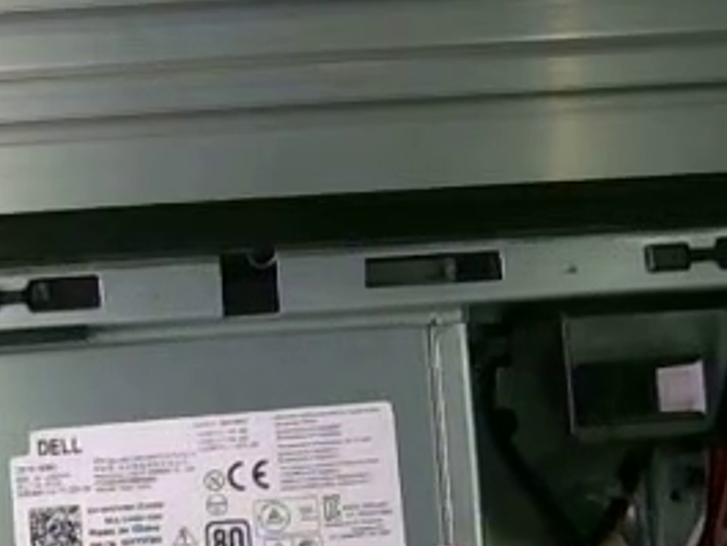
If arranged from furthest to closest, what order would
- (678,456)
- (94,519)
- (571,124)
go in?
(571,124), (678,456), (94,519)

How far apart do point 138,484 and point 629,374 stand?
0.340 feet

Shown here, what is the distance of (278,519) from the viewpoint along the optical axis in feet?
0.698

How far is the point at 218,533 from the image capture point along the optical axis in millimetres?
210

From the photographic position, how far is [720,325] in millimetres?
239

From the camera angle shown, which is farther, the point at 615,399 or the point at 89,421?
the point at 615,399

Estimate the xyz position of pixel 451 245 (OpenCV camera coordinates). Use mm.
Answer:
(16, -5, 218)

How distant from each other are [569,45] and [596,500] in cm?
16.3

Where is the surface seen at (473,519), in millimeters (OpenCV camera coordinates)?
(22, 50, 220)

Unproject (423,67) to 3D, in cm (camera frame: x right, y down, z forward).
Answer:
(2.0, -7.3, 40.4)

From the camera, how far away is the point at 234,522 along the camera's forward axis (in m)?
0.211

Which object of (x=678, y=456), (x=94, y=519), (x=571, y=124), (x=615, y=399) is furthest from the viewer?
(x=571, y=124)

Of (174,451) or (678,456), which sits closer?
(174,451)

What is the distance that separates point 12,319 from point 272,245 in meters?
0.052

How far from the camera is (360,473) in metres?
0.217

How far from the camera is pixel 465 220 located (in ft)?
0.719

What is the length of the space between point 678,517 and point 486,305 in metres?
0.188

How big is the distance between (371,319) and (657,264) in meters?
0.056

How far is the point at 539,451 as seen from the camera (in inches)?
14.98

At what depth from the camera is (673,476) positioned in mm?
379

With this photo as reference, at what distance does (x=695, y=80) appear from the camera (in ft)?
1.382

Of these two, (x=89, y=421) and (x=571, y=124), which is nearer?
(x=89, y=421)

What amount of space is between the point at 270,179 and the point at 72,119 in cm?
7.3
